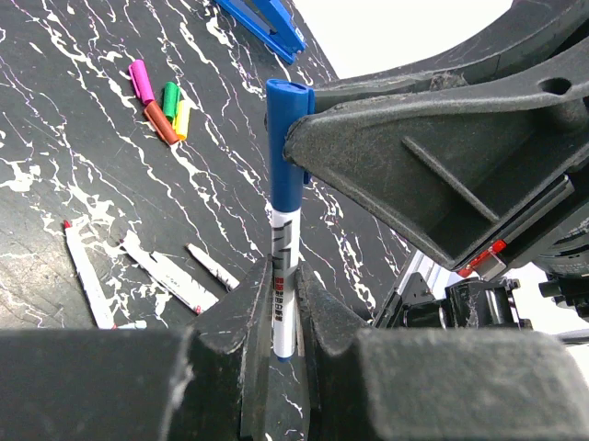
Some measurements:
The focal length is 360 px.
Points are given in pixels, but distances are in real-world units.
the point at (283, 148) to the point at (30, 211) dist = 22.3 cm
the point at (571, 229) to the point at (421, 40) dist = 55.4 cm
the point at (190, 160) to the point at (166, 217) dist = 6.8 cm
